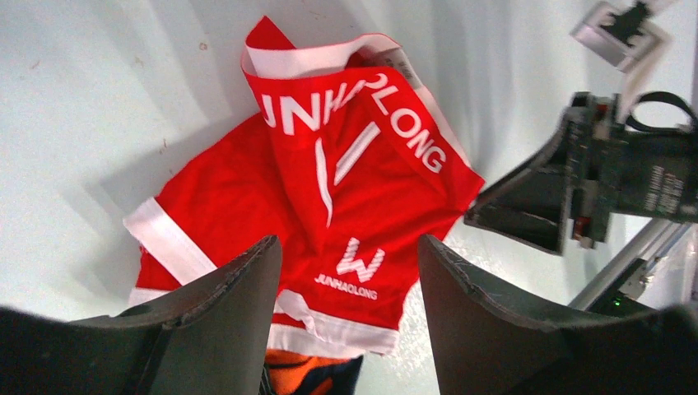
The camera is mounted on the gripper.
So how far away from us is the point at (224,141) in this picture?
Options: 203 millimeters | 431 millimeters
203 millimeters
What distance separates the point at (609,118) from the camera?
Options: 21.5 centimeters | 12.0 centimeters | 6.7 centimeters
21.5 centimeters
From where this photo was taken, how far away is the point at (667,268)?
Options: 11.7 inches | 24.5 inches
24.5 inches
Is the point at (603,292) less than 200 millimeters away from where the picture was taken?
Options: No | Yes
No
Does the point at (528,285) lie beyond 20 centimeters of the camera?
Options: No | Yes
Yes
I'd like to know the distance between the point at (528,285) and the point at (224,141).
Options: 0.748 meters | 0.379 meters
0.379 meters
